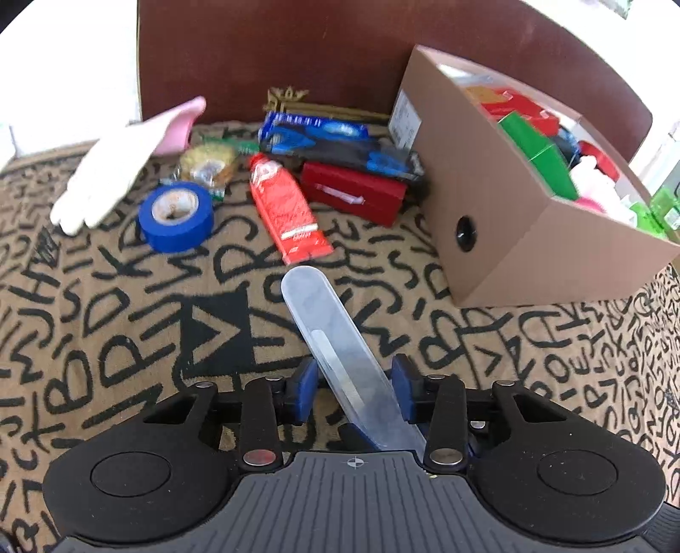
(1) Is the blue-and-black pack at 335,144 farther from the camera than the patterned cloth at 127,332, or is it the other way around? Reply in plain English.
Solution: Of the blue-and-black pack at 335,144 and the patterned cloth at 127,332, the one sitting further away is the blue-and-black pack.
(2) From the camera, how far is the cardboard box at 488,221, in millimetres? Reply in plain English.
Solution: Along the camera's viewing axis, the cardboard box at 488,221 is 192mm out.
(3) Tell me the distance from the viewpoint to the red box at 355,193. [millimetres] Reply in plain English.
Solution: The depth of the red box at 355,193 is 242mm.
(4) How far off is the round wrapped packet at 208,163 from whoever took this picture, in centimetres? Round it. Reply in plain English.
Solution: The camera is separated from the round wrapped packet at 208,163 by 23cm.
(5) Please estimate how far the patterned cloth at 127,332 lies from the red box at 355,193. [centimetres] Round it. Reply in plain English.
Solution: From the patterned cloth at 127,332 to the red box at 355,193 it is 19cm.
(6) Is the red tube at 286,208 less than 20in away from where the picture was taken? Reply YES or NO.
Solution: YES
